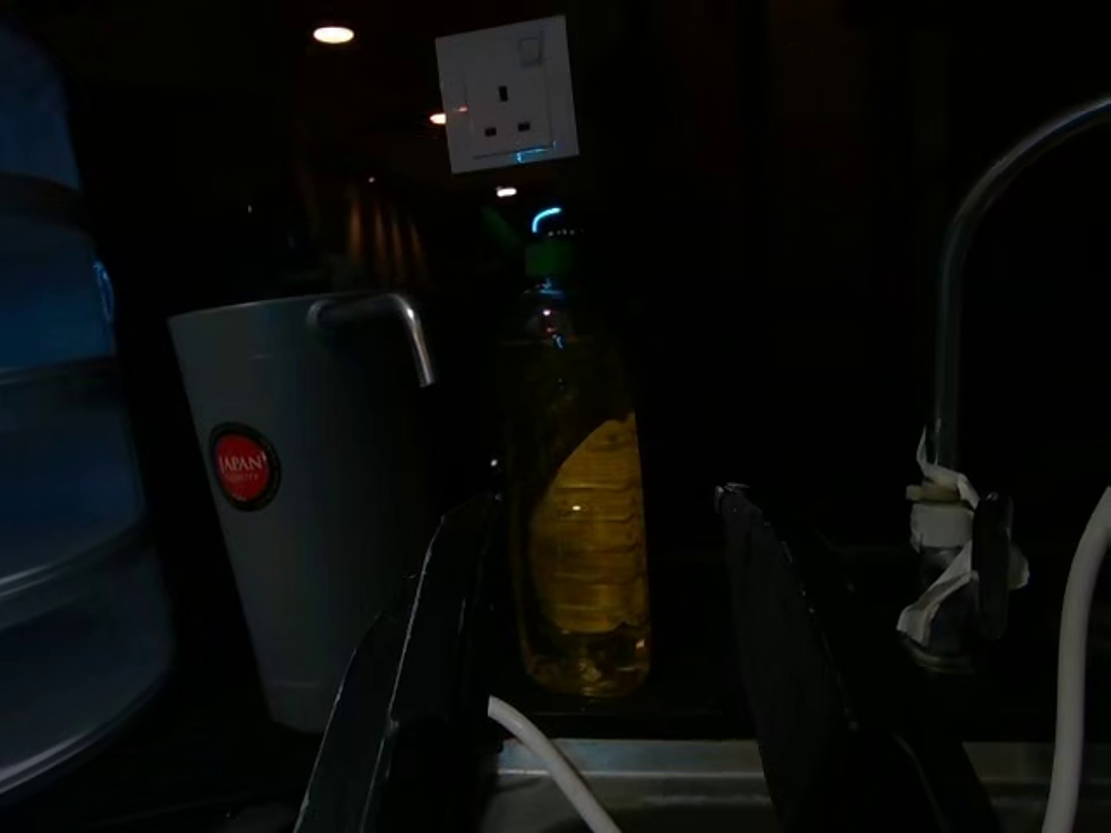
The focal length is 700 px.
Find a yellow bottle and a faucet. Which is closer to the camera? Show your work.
Yellow bottle: pixel (573, 455), depth ~ 40.1 cm
Faucet: pixel (946, 346), depth ~ 36.1 cm
Depths: 36.1 < 40.1
Closer to the camera: faucet
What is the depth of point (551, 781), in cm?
36.8
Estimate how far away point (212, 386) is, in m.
0.354
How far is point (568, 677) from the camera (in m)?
0.416
